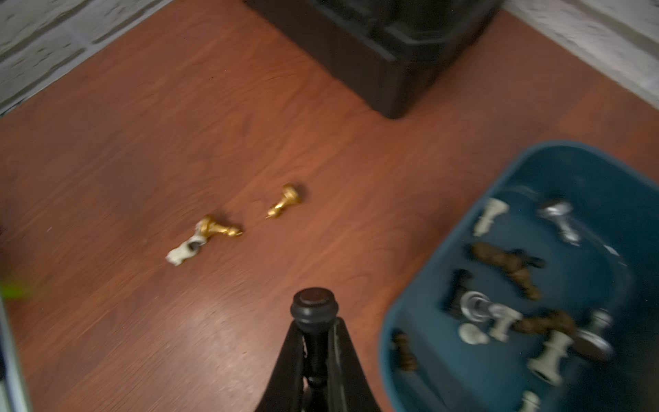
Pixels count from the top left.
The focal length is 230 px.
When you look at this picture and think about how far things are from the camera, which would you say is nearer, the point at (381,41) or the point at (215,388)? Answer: The point at (381,41).
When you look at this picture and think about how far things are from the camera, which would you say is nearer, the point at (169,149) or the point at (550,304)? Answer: The point at (550,304).
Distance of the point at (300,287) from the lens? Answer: 242 millimeters.
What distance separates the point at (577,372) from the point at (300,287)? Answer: 252 millimeters.
